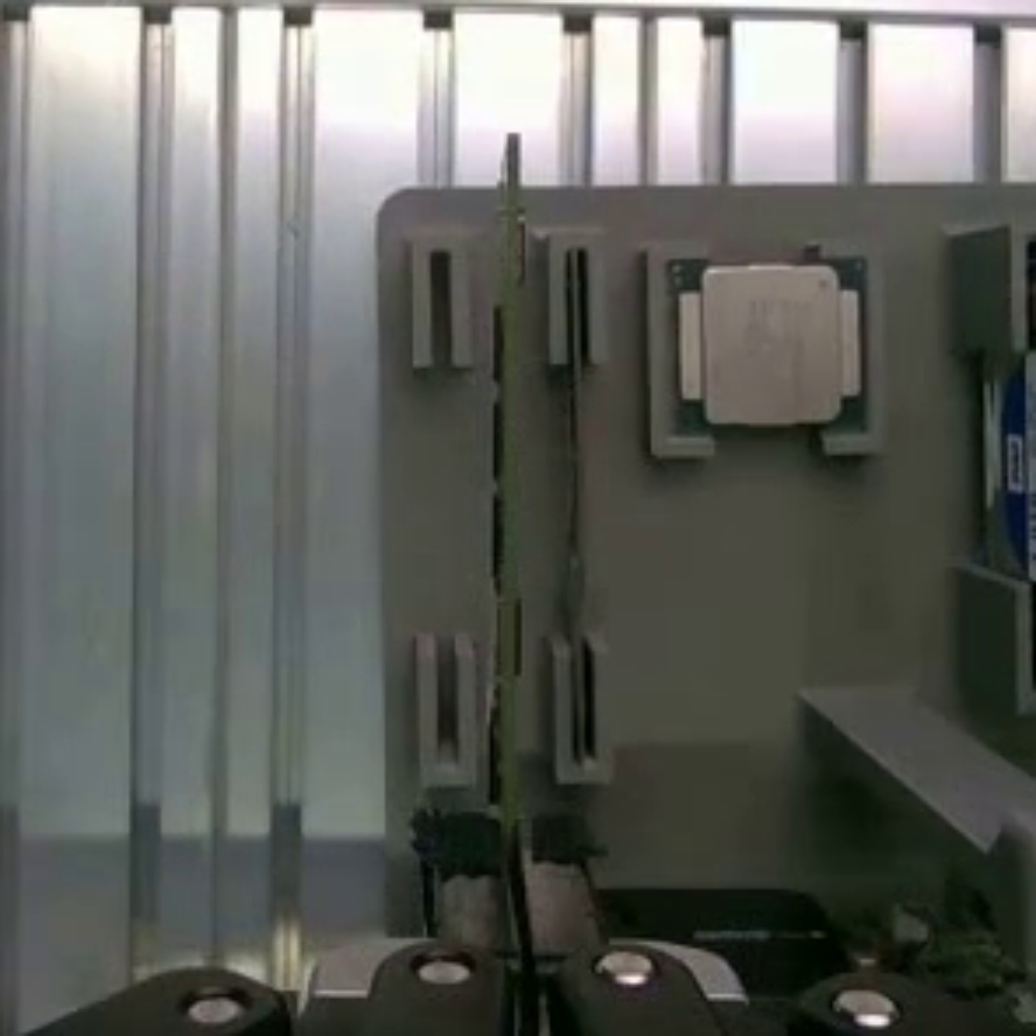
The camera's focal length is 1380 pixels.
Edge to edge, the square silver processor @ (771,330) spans 3.9 centimeters.
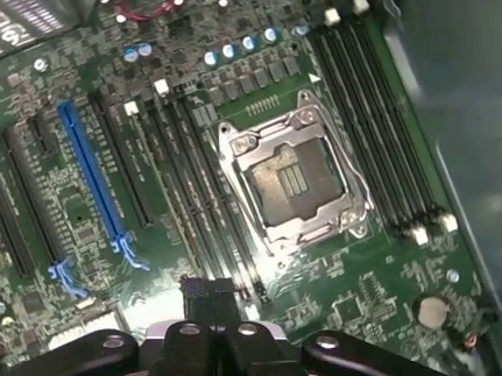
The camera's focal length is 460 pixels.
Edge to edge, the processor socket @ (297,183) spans 7.6 centimeters.
